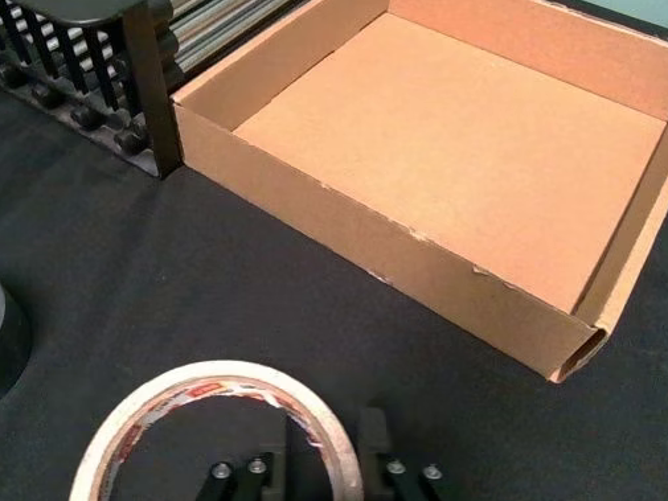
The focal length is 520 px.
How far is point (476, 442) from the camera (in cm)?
18.5
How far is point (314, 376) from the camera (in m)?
0.198
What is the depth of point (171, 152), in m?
0.252
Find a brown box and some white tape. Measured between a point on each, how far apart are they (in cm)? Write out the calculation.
Brown box: at (482, 142), depth ≈ 28.0 cm
White tape: at (197, 381), depth ≈ 19.0 cm
Offset in the image plane ≈ 17.3 cm
Depth offset = 28.0 - 19.0 = 9.0 cm
Straight-line distance = √(offset in the image plane² + depth offset²) = √(17.3² + 9.0²) = 19.5 cm
